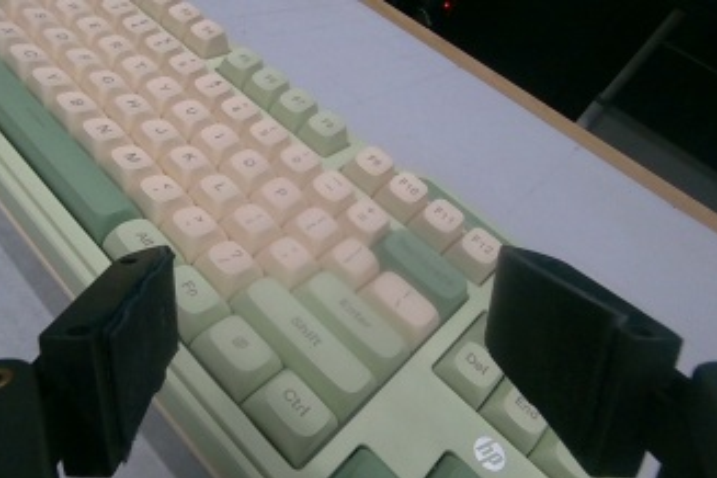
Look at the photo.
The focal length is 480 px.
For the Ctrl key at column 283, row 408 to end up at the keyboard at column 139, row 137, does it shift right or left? left
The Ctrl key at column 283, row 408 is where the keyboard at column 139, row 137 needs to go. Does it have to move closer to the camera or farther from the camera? closer
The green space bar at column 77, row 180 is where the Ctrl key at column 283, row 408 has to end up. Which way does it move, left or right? left
